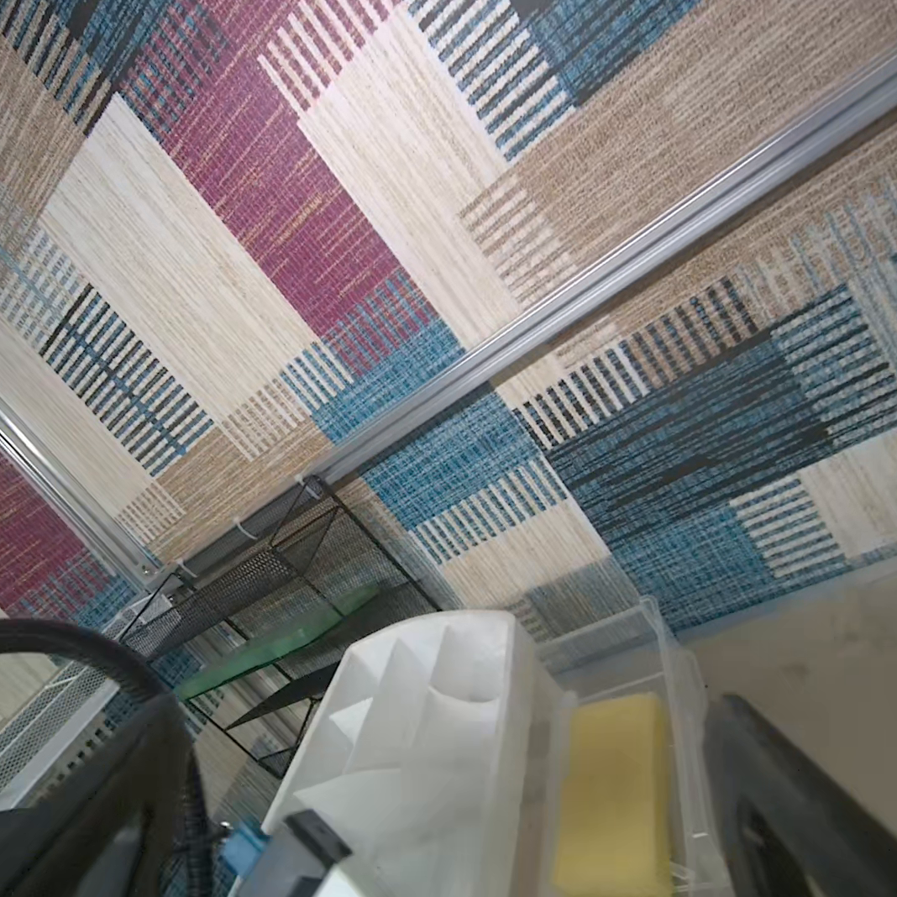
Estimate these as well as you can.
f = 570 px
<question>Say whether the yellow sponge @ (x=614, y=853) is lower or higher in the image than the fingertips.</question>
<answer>lower</answer>
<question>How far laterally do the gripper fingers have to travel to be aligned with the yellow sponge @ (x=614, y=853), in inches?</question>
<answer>4.0 to the right</answer>
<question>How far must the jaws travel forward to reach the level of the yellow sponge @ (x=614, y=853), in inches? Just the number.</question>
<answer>5.3</answer>
